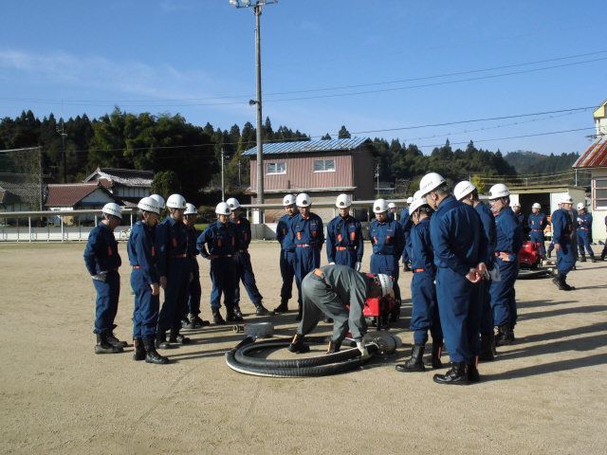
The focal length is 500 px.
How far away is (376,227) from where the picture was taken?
8.97 m

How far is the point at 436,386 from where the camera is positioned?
5496 mm

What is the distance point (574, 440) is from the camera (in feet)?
13.5

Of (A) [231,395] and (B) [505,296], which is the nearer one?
(A) [231,395]

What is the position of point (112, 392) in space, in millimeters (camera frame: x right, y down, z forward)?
(-2090, 1810, 5473)

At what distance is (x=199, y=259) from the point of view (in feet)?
72.8

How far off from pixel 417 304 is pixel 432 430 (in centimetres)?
208

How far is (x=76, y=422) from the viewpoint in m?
4.67

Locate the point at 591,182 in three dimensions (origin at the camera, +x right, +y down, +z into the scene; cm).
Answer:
(1525, -239, 2652)

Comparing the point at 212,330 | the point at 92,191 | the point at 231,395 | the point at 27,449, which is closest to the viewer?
the point at 27,449

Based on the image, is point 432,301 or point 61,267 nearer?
point 432,301

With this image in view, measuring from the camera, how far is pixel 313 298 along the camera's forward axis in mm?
6445

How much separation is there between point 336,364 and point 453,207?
2287mm

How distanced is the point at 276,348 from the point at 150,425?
9.31 feet

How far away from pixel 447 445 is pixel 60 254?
84.8 feet

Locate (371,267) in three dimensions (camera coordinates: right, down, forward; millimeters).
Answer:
(1243, 739, 9172)

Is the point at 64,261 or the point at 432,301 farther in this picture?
the point at 64,261

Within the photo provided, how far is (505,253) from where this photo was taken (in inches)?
299

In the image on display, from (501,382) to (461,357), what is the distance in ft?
2.01

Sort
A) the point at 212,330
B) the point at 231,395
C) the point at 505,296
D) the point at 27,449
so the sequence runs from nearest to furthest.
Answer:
the point at 27,449, the point at 231,395, the point at 505,296, the point at 212,330

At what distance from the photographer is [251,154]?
141ft

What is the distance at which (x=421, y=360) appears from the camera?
238 inches

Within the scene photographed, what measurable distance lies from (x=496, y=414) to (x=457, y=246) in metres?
1.70
